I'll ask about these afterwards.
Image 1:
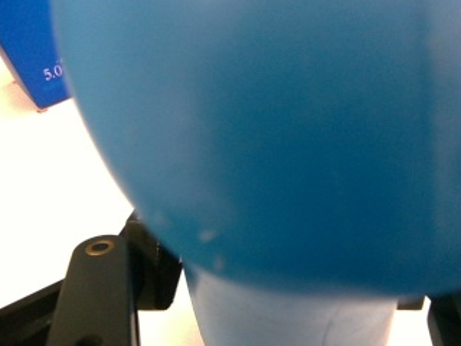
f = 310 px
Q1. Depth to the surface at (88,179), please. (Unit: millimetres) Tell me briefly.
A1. Around 237 mm.

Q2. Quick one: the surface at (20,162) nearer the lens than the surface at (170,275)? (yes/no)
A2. no

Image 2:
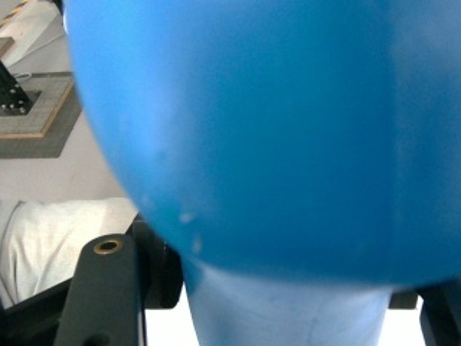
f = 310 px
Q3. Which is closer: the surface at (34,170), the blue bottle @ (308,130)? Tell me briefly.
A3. The blue bottle @ (308,130), I think.

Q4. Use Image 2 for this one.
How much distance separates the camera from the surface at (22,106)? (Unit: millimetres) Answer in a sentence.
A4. It's 1281 mm away.

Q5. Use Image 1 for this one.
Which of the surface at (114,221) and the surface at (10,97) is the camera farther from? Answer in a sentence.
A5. The surface at (10,97) is the farther one.

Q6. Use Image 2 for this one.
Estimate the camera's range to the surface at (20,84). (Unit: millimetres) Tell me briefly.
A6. Estimated at 1405 mm.

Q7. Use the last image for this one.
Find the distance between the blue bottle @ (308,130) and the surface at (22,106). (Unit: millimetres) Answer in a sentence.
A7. The distance is about 1526 mm.

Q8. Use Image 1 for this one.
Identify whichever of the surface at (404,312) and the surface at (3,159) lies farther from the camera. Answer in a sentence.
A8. The surface at (3,159) is deeper.

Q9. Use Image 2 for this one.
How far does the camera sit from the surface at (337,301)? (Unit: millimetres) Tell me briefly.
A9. 64 mm, roughly.

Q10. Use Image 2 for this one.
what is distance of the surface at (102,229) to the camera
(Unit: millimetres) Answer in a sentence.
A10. Its depth is about 425 mm.

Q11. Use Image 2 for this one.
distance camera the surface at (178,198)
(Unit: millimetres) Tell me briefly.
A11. Roughly 51 mm.

